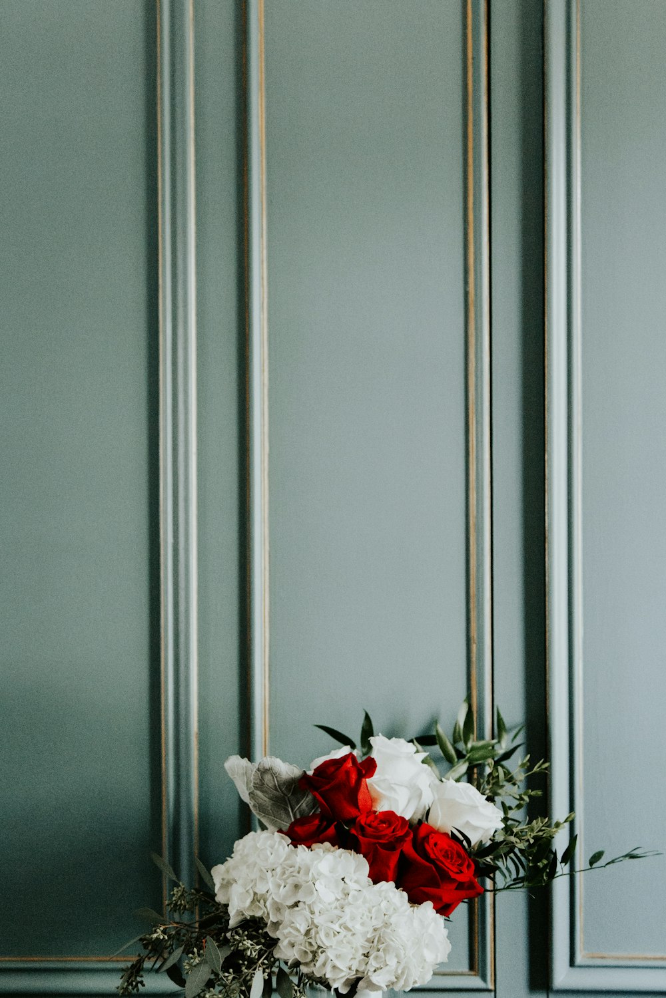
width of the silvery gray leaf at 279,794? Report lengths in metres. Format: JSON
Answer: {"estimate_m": 0.055}
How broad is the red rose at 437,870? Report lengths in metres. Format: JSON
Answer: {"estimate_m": 0.067}
